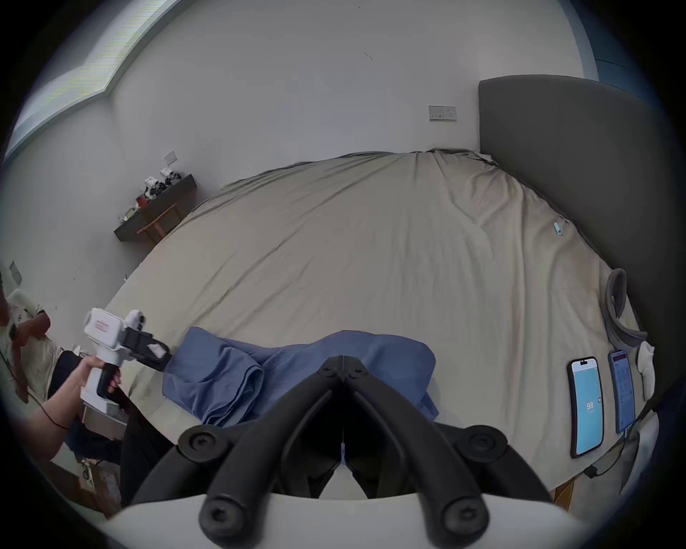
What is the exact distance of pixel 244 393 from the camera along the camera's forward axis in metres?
0.216

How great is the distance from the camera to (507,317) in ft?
0.841

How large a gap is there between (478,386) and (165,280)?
2.927 feet

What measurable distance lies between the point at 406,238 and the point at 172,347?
59.5 cm

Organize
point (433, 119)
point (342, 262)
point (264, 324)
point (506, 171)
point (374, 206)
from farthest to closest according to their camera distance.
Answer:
point (433, 119) > point (506, 171) > point (374, 206) > point (342, 262) > point (264, 324)

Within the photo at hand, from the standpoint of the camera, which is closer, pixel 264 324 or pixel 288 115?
pixel 264 324

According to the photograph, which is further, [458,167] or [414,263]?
[458,167]

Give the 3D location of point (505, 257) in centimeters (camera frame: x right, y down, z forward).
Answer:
(34.6, -3.7, 34.3)

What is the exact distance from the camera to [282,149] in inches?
47.03

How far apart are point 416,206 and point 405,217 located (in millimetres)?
73

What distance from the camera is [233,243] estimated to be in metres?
0.596

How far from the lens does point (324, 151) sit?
1.185 meters

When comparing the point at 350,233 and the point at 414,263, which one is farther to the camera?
the point at 350,233

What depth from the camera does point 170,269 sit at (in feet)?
1.962

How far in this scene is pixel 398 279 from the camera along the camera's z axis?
0.365 meters

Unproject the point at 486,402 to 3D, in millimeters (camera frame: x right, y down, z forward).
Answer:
(184, 163, 183)

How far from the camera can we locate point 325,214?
1.987ft

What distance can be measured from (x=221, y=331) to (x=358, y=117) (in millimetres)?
1300

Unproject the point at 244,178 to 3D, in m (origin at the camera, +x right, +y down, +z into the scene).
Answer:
(-0.772, -0.762, 1.373)

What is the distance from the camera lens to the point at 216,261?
542 mm

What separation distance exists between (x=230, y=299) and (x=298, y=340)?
213 millimetres

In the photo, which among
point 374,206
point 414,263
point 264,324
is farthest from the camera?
point 374,206

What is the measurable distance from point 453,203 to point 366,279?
1.300 ft
